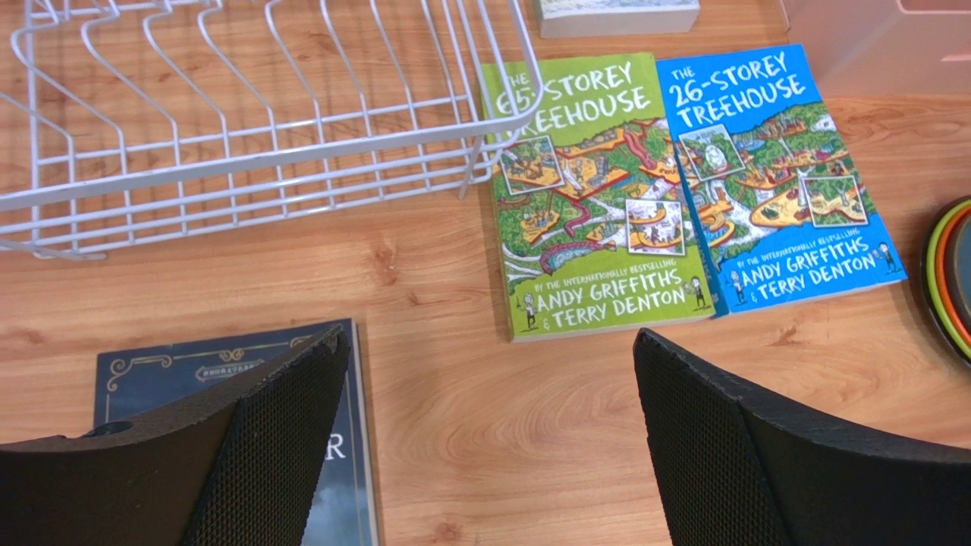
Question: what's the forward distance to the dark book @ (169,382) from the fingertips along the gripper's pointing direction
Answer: 4.8 cm.

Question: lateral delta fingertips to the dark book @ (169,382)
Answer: Left: 18.2 cm.

